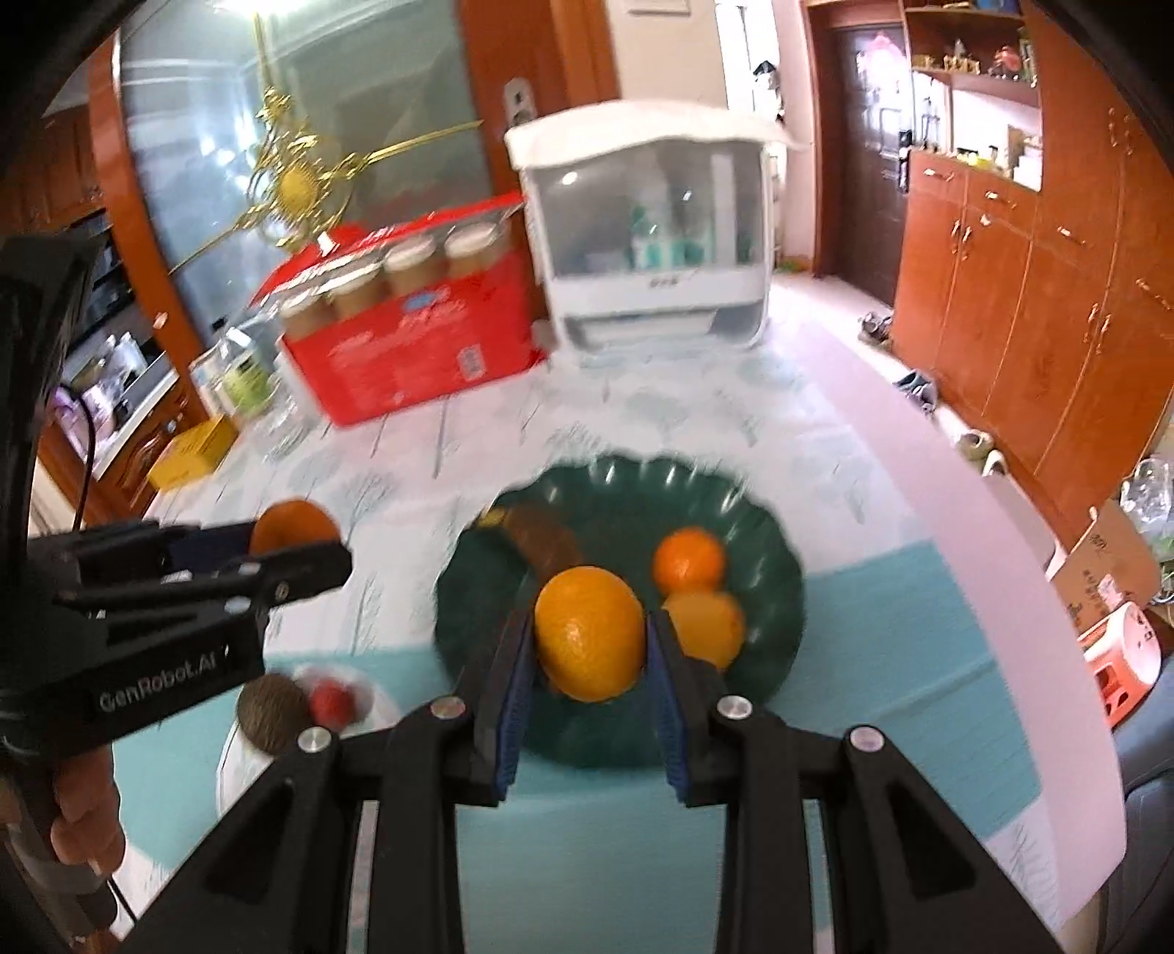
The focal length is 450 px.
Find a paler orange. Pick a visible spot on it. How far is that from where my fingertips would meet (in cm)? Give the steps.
Where the fingertips would meet: pixel (592, 628), depth: about 12.9 cm
Paler orange: pixel (589, 633), depth: about 10.4 cm
Forward = object depth - fingertip depth = 10.4 - 12.9 = -2.5 cm
Right of the fingertips: about -0.1 cm
Down from the fingertips: about -0.6 cm
Total distance = sqrt(forward^2 + right^2 + down^2) = sqrt((-2.5)^2 + (-0.1)^2 + (-0.6)^2) = 2.6 cm
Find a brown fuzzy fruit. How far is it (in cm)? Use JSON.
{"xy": [274, 710], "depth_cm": 21.0}
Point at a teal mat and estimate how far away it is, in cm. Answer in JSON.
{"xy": [866, 705], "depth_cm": 21.5}
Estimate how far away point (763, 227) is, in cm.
38.2
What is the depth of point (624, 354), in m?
0.51
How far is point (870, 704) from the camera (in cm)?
21.5
